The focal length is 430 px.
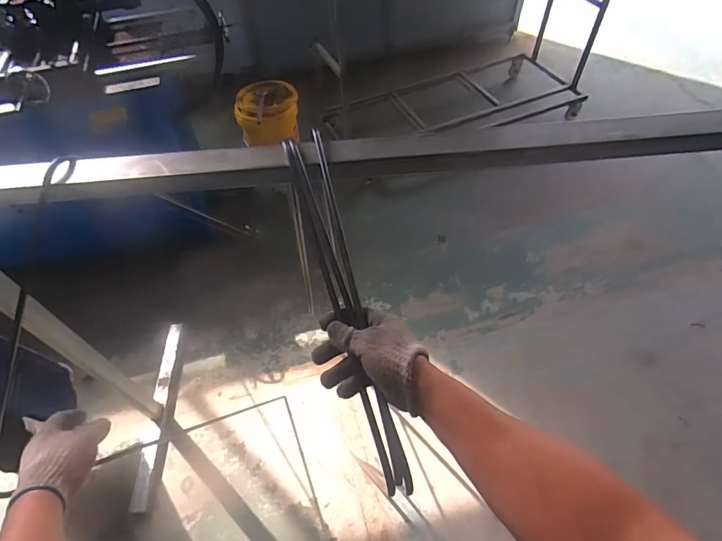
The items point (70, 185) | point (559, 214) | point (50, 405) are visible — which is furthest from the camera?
point (559, 214)

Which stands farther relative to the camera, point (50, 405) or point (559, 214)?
point (559, 214)

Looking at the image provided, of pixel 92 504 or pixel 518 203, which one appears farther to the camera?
pixel 518 203

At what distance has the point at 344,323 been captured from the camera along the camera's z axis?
0.548m

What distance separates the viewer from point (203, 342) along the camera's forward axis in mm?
1750

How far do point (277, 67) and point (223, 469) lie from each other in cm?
219.5

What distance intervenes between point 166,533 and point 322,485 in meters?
0.537

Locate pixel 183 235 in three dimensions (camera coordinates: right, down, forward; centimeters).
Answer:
(-77.9, -15.1, 184.9)

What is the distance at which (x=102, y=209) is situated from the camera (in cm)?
181.5

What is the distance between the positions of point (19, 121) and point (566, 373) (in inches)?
84.45

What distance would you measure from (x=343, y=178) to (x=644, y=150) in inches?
60.98

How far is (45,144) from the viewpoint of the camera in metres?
1.417

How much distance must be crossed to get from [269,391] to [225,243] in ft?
2.443

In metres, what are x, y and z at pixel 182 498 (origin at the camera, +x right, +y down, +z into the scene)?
(-0.622, 0.793, 1.424)

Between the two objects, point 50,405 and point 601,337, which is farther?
point 601,337

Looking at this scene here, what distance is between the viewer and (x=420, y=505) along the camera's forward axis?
4.549 ft

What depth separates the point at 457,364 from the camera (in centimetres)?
167.0

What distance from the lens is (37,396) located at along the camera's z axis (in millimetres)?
1188

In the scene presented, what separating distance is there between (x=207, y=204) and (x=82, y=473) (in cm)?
177.7

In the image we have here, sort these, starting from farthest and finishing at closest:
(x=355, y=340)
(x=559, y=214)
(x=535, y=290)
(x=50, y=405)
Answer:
(x=559, y=214) → (x=535, y=290) → (x=50, y=405) → (x=355, y=340)

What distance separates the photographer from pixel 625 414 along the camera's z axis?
164.7cm

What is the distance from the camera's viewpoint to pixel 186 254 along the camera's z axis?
73.54 inches

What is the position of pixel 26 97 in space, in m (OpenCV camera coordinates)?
(-1.081, -0.557, 1.359)
